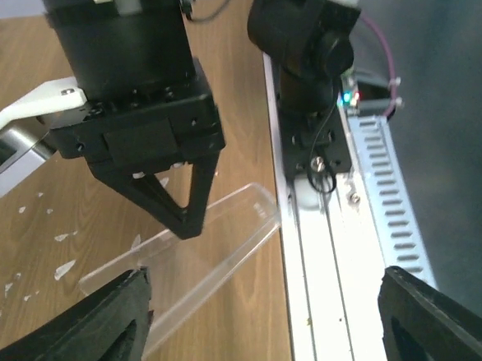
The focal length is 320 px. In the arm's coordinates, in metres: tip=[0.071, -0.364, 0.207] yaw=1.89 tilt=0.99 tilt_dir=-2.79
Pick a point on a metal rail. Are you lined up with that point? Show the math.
Metal rail: pixel (327, 251)
Going straight down, the gripper lands at: (277, 338)
Gap right in the picture ~ 0.048 m
Gap up in the picture ~ 0.073 m
Picture right, in the arm's axes = (cos(yaw), sin(yaw)) = (cos(1.89), sin(1.89)) = (-0.314, 0.949)
Picture up, in the arm's axes = (-sin(yaw), cos(yaw)) = (-0.949, -0.314)
Move = gap right * picture right + gap up * picture up = 0.048 * (-0.314, 0.949) + 0.073 * (-0.949, -0.314) = (-0.084, 0.023) m
Goal = tip + move = (0.071, -0.364) + (-0.084, 0.023) = (-0.013, -0.341) m
Distance to move = sqrt((-0.084)**2 + 0.023**2) = 0.087 m
Lined up (within 0.02 m)? 0.087 >= 0.02, so no
